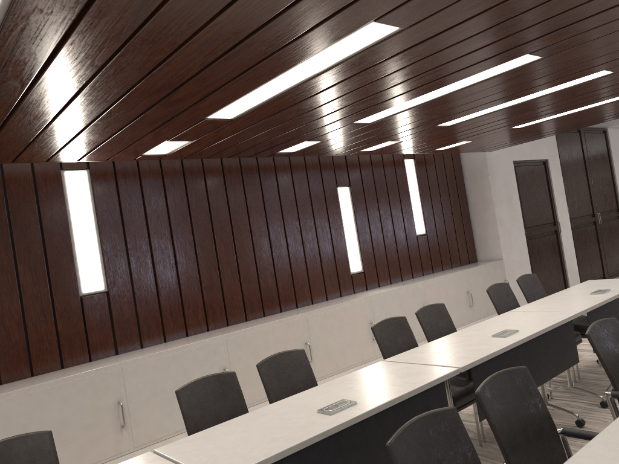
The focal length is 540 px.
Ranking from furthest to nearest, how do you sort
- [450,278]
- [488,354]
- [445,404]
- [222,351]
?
[450,278]
[222,351]
[488,354]
[445,404]

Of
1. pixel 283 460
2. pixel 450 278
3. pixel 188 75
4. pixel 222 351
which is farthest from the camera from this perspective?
pixel 450 278

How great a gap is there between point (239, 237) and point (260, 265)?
15.2 inches

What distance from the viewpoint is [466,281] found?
7.15m

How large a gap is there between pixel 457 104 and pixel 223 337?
278 centimetres

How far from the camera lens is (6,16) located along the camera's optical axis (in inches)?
68.7

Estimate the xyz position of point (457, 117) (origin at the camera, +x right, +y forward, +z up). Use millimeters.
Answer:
(1296, 4702, 1007)

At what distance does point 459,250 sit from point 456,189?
91 centimetres

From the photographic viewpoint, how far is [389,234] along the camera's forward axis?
6.91m

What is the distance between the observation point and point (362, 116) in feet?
13.3

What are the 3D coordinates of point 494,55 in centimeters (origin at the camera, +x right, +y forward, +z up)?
(104, 303, 100)

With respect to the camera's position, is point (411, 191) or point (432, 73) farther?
point (411, 191)

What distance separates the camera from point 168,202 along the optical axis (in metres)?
5.02

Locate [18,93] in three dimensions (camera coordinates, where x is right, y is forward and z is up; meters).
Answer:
(-1.33, 2.44, 0.63)

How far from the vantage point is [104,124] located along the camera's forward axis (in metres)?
3.16

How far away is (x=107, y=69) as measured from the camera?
233 cm

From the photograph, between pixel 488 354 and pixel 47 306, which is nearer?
pixel 488 354

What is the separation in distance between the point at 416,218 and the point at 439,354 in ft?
13.8

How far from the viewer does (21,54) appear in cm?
204

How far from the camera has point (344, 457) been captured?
7.73 feet

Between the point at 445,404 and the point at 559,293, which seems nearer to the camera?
the point at 445,404

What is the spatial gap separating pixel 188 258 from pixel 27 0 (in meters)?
3.56

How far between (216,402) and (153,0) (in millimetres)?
2081
